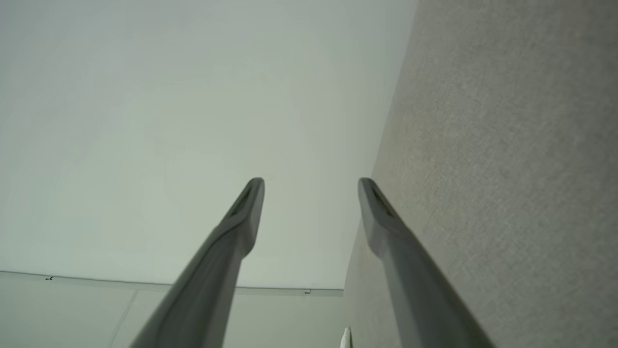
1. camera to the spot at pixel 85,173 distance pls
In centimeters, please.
About 73.8cm
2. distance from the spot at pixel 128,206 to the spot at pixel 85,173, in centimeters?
About 16.5cm
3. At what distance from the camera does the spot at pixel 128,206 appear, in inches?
About 32.1in
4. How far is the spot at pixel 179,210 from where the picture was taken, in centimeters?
About 82.4cm
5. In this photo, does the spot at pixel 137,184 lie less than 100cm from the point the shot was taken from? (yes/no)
Yes
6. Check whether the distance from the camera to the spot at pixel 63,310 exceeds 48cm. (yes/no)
Yes
